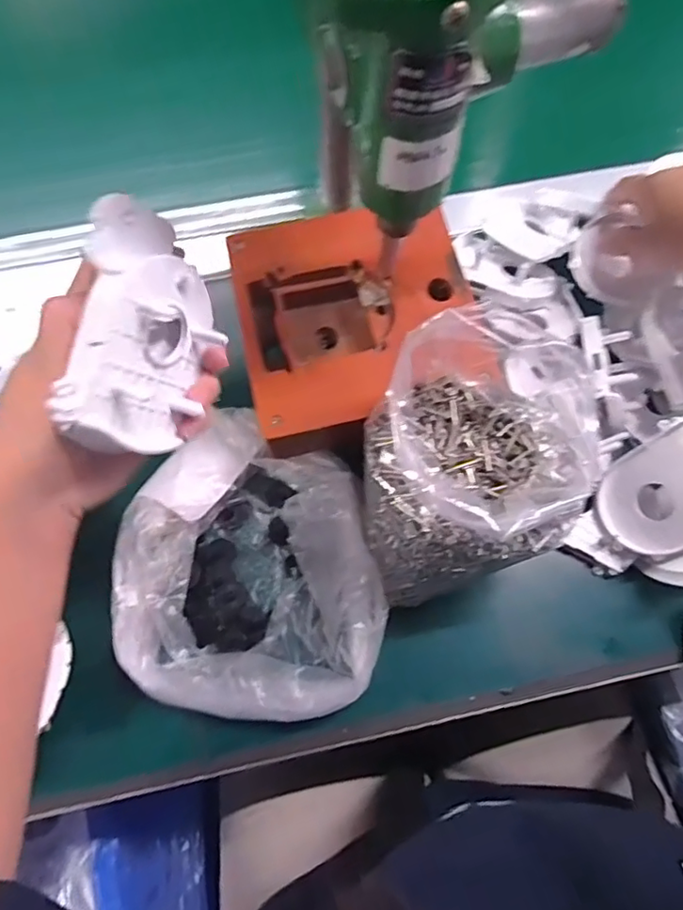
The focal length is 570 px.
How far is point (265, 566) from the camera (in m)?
0.32
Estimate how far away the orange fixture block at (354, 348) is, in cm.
38.7
